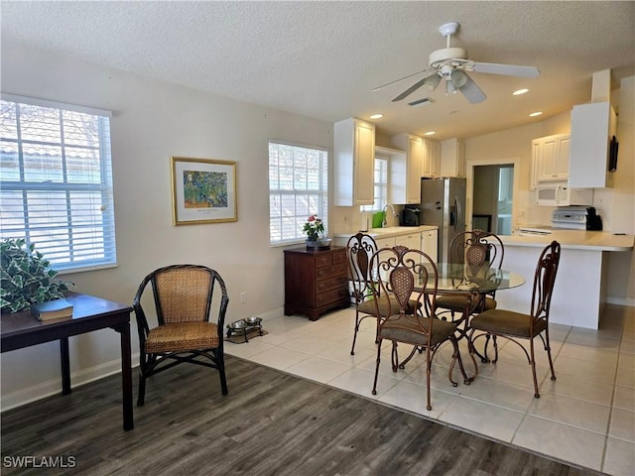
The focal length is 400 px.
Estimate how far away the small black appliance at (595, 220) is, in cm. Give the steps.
Edges: (594, 207), (594, 231)
Actual span ≈ 32.1 cm
Apparent span = 231 − 207 = 24 px
Distance from the camera = focal length × actual span / apparent span = 400 × 32.1 / 24 = 535.0 cm
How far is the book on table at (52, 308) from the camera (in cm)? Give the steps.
Edges: (32, 314), (73, 306)
Actual span ≈ 22.0 cm
Apparent span = √((73 − 32)² + (314 − 306)²) = 42 px
Distance from the camera = focal length × actual span / apparent span = 400 × 22.0 / 42 = 209.5 cm
